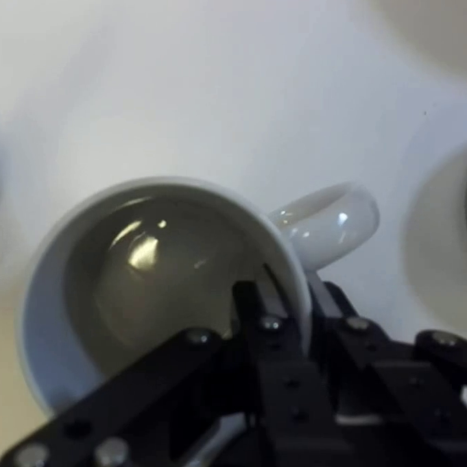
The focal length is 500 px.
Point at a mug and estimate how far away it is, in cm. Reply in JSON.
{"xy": [144, 258], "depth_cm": 21.1}
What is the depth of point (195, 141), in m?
0.244
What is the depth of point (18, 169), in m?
0.247
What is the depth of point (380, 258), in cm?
25.1
